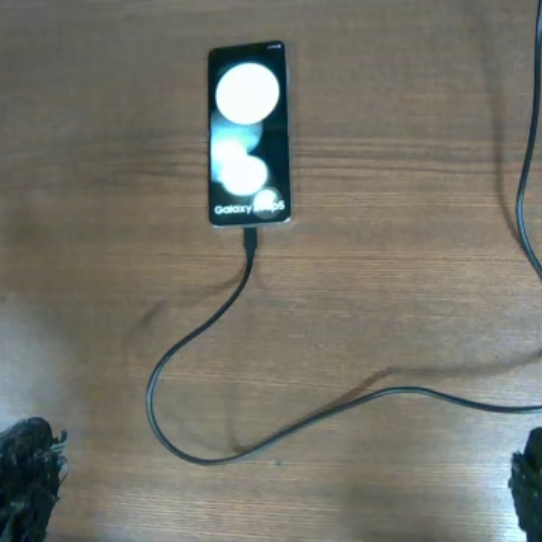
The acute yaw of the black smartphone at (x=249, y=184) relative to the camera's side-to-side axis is 88 degrees.
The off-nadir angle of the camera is 14 degrees.
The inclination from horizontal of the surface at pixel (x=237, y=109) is 0 degrees.
